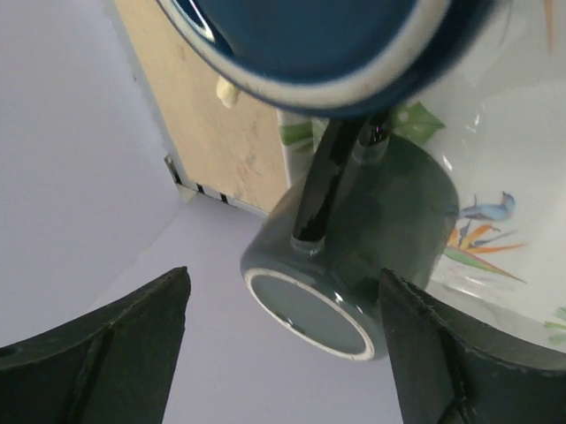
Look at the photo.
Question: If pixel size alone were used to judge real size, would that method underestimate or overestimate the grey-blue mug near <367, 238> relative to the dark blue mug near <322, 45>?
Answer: underestimate

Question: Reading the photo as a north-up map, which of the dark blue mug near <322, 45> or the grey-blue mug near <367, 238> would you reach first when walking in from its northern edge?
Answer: the dark blue mug

